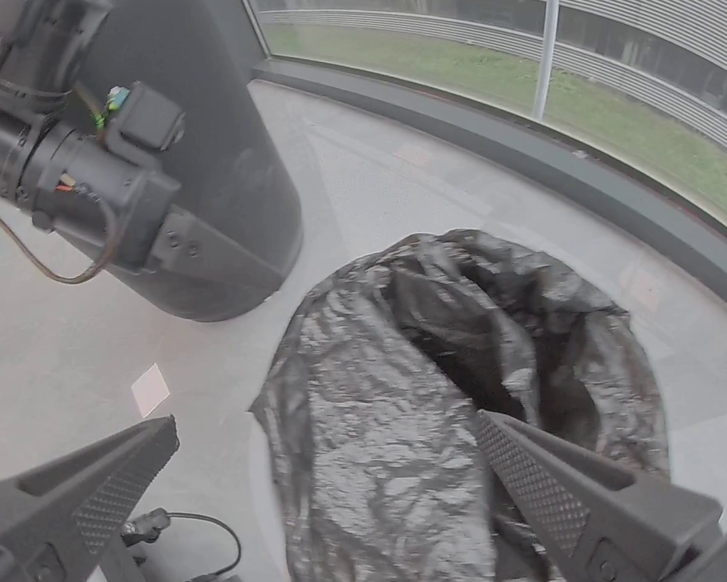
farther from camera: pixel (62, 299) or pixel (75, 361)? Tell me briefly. As for pixel (62, 299) and pixel (75, 361), the farther away is pixel (62, 299).
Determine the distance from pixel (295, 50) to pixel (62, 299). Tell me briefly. Measured in 3D, the distance from pixel (295, 50) to pixel (62, 299) is 96.7 cm.
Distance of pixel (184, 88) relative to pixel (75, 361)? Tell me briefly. Between pixel (75, 361) and pixel (184, 88), the distance is 61.2 cm.
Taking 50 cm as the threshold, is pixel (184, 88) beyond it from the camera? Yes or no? No.
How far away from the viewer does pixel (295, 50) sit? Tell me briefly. The camera sees pixel (295, 50) at a depth of 78.3 cm.
